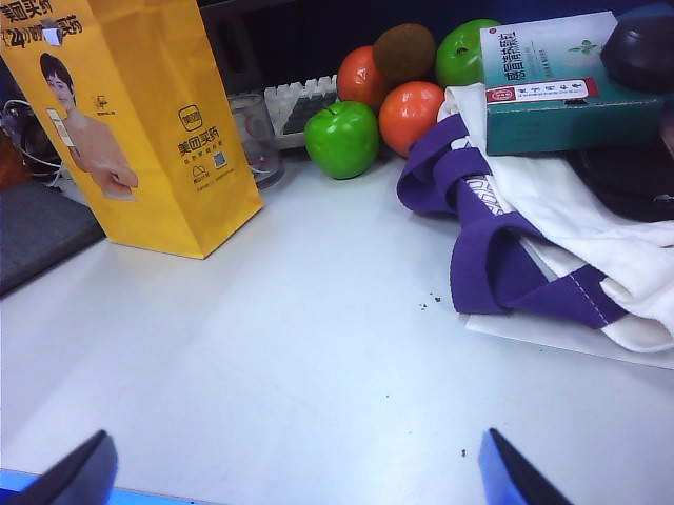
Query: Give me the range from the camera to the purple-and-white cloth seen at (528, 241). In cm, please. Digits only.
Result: 27.9
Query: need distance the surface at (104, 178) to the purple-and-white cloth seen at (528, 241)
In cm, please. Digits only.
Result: 37.2
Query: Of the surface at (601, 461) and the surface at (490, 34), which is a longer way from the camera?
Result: surface at (490, 34)
